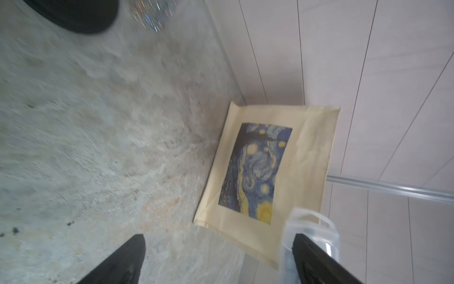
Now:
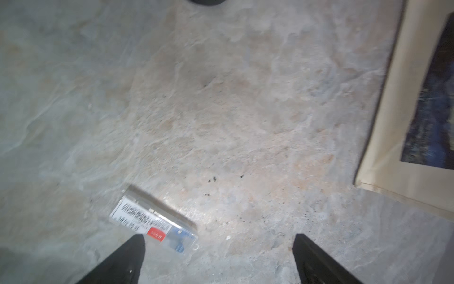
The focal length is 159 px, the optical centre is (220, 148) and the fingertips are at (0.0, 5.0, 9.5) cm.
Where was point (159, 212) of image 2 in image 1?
out of view
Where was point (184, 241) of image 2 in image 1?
out of view
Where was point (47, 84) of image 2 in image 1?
out of view
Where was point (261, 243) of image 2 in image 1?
out of view
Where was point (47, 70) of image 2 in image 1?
out of view
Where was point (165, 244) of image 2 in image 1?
out of view
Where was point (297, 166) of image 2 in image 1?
[145, 208]
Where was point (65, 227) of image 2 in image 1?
out of view
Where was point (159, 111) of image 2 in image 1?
out of view
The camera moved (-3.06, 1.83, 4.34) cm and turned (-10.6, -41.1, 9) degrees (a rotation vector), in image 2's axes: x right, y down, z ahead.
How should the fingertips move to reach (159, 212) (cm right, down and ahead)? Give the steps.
Match in image 1: out of view, so can't triangulate
Estimated depth ≈ 21.9 cm
Right of the camera ≈ -8.4 cm
Down from the camera ≈ 8.2 cm
Offset = (right, down, depth) − fingertips = (-8.4, 8.2, 21.9) − (0.0, 5.0, 9.5) = (-8.4, 3.2, 12.4) cm
Between the fingers? no
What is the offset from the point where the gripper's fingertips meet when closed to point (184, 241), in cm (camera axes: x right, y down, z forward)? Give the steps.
Match in image 1: out of view, so can't triangulate
Estimated depth ≈ 23.2 cm
Right of the camera ≈ -5.3 cm
Down from the camera ≈ 12.6 cm
Offset = (right, down, depth) − fingertips = (-5.3, 12.6, 23.2) − (0.0, 5.0, 9.5) = (-5.3, 7.6, 13.7) cm
Between the fingers? no
